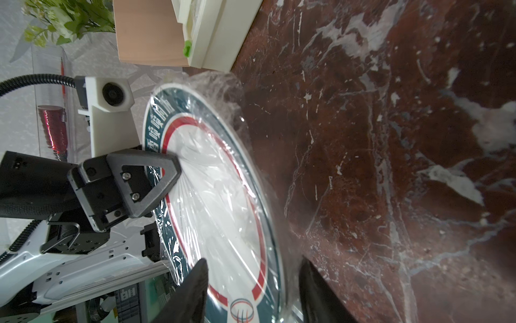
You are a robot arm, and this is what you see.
Along the camera's viewing axis, the plastic wrap at <214, 218> is 139 millimetres out.
The off-center distance of the plastic wrap at <214, 218> from the gripper centerline is 30 millimetres left.
